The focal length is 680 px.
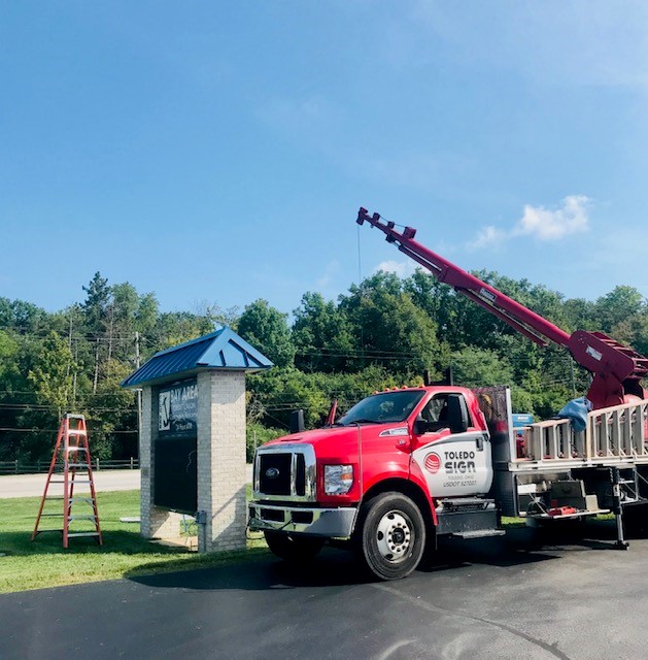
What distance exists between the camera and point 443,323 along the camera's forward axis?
7638 cm

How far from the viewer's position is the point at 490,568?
356 inches

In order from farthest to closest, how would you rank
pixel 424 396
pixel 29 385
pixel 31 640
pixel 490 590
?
1. pixel 29 385
2. pixel 424 396
3. pixel 490 590
4. pixel 31 640

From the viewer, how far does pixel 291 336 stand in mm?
71000

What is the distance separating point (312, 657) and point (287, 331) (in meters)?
62.6

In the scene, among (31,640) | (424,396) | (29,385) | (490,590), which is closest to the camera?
(31,640)

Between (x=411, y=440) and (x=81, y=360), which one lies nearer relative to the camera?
(x=411, y=440)

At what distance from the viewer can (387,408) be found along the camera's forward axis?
9.62 meters

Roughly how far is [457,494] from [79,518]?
257 inches

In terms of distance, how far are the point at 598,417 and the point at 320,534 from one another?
5414 millimetres

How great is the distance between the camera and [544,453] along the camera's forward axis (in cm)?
1027

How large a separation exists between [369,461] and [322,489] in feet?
2.21

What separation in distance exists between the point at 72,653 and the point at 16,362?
223ft

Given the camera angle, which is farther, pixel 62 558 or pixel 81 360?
pixel 81 360

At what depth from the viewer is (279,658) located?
5602 mm

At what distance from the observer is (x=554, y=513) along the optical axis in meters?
10.0

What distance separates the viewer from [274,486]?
891 centimetres

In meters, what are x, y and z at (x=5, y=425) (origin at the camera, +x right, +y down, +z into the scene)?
(-29.21, 8.74, 62.38)

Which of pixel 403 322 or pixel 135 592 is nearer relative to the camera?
pixel 135 592

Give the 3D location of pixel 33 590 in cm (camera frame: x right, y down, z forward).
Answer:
(-355, 318, 831)

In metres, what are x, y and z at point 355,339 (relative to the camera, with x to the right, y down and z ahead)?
(3.40, 1.04, 72.31)

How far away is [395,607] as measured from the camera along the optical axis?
22.9 feet

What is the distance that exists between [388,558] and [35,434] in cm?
5685
